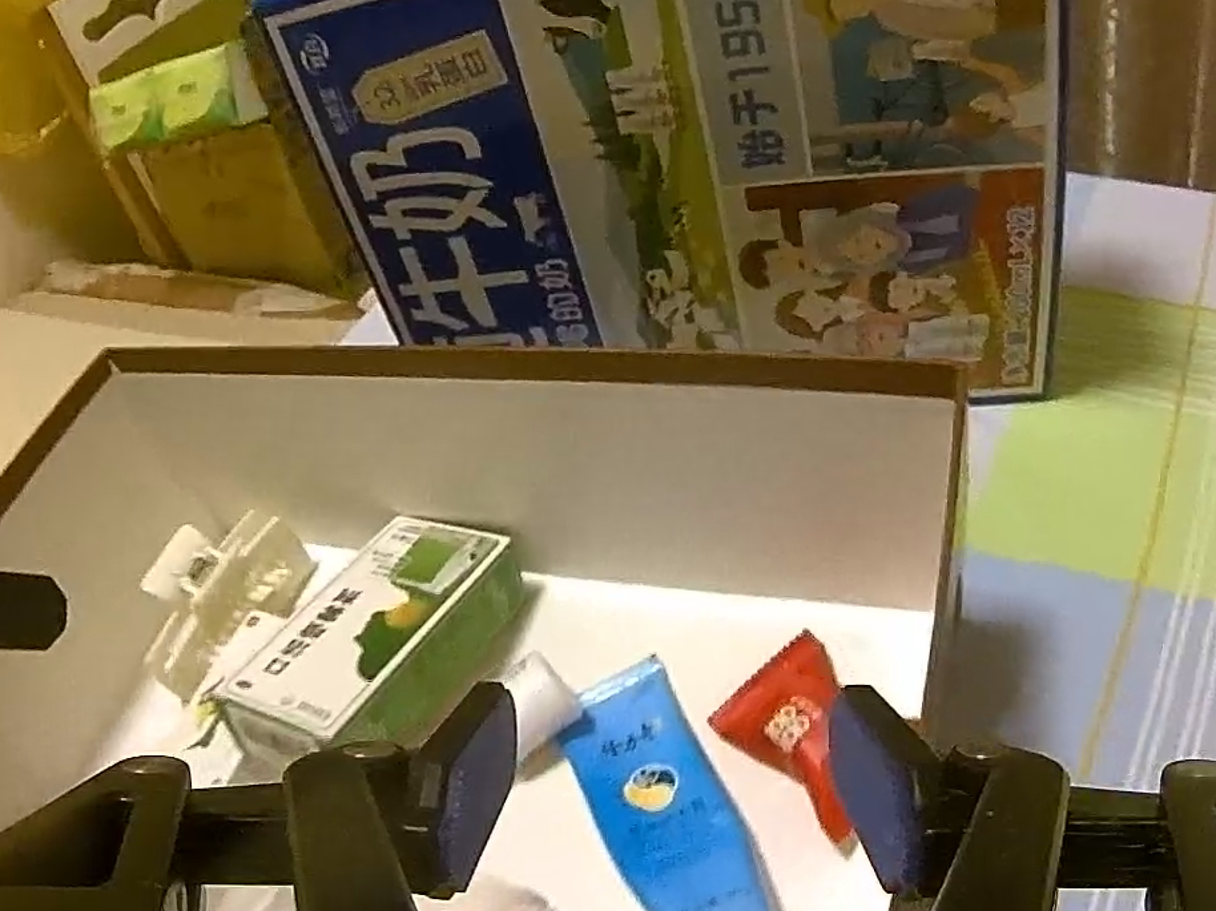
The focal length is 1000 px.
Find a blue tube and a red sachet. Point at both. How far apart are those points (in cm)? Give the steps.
Blue tube: pixel (676, 813), depth ≈ 29.9 cm
Red sachet: pixel (789, 726), depth ≈ 30.0 cm
Offset across the image ≈ 4.5 cm
Depth offset = 30.0 - 29.9 = 0.1 cm
Straight-line distance = √(offset across the image² + depth offset²) = √(4.5² + 0.1²) = 4.5 cm
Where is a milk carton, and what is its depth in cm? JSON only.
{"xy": [676, 108], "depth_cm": 32.8}
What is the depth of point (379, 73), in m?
0.325
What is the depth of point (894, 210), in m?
0.348
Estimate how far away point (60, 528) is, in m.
0.349
